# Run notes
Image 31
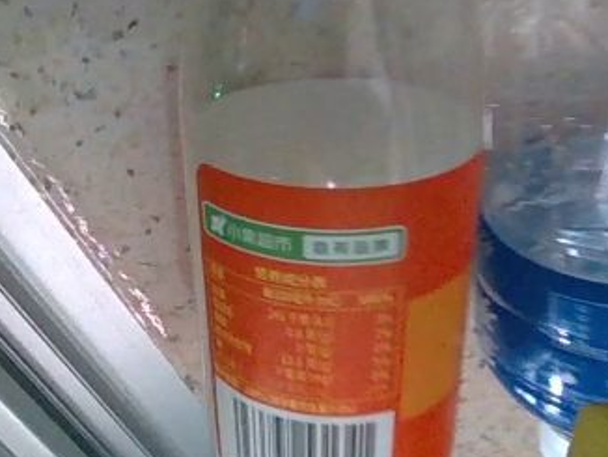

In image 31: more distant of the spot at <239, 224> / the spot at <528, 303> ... spot at <528, 303>
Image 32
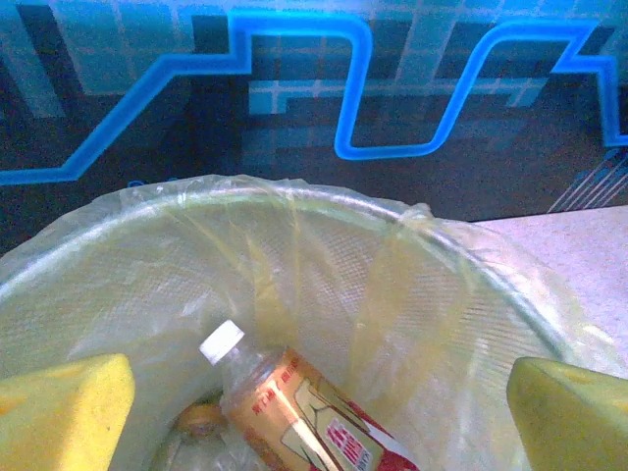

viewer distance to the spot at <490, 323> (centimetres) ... 18.3
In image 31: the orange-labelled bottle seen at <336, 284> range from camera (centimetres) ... 12.7
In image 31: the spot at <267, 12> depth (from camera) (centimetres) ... 14.4
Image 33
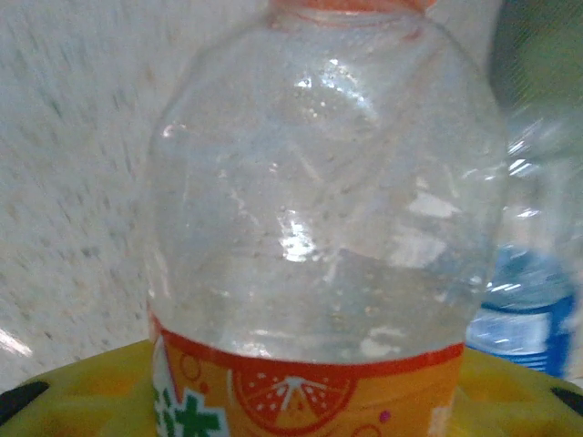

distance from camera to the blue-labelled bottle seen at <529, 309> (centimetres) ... 13.8
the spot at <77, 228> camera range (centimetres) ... 14.2
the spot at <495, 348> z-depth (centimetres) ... 14.2
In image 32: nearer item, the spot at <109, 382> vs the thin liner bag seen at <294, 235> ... spot at <109, 382>
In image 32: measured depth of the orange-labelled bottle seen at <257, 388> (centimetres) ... 24.8
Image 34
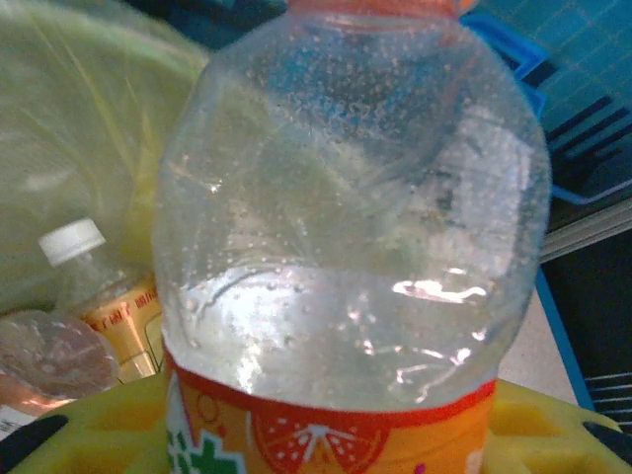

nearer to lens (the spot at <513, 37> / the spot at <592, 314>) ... spot at <513, 37>
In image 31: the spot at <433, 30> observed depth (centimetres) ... 15.9
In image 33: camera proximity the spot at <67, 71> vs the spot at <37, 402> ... spot at <37, 402>
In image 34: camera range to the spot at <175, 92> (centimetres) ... 15.3
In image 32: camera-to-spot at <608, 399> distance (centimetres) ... 6.8
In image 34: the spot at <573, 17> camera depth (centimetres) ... 33.6
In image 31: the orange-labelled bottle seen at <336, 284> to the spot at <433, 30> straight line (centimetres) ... 6.6
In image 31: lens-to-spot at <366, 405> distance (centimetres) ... 14.0
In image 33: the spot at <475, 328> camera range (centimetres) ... 14.5
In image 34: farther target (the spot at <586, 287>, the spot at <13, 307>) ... spot at <586, 287>
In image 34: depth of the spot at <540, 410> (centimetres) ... 6.8
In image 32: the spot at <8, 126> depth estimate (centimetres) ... 30.4
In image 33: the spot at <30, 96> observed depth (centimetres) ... 13.6
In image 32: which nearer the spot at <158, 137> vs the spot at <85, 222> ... spot at <85, 222>
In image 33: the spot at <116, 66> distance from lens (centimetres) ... 14.5
